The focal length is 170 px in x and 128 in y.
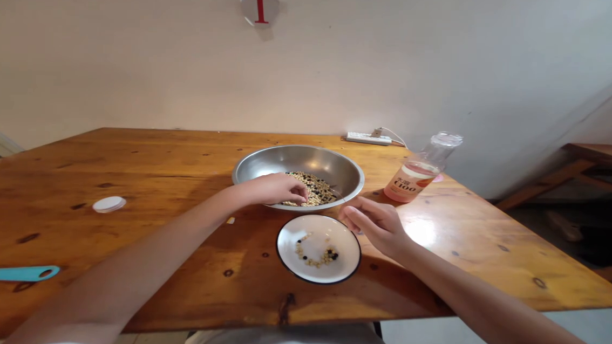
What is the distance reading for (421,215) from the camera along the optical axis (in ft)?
1.19

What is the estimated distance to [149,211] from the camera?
11.59 inches

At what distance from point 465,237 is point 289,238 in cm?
32.2

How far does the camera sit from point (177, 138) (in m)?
0.57

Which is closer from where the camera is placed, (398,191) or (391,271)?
(391,271)

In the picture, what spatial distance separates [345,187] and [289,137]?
39.0 cm

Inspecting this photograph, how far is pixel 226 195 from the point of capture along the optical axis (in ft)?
0.67

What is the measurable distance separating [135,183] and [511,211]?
2.08 meters

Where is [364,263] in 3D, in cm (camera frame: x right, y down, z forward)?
(8.4, 17.7, 25.5)

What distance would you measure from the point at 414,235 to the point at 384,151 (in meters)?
0.41

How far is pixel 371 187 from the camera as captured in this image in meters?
0.43

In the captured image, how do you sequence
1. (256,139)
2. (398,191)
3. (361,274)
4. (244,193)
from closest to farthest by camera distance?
1. (244,193)
2. (361,274)
3. (398,191)
4. (256,139)

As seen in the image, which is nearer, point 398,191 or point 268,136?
point 398,191

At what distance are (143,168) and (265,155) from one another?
0.32 meters

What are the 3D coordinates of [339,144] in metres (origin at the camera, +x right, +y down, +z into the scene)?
(0.124, -0.138, 0.640)

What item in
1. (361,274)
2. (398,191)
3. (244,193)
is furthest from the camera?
(398,191)

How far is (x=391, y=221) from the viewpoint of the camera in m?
0.20

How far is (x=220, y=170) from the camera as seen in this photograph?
424mm

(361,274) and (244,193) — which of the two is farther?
(361,274)

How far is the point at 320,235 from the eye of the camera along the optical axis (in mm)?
280

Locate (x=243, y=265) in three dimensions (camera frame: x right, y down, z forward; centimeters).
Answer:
(-8.7, 17.3, 23.4)

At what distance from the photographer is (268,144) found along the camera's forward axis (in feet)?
1.97

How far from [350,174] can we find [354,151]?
10.54 inches
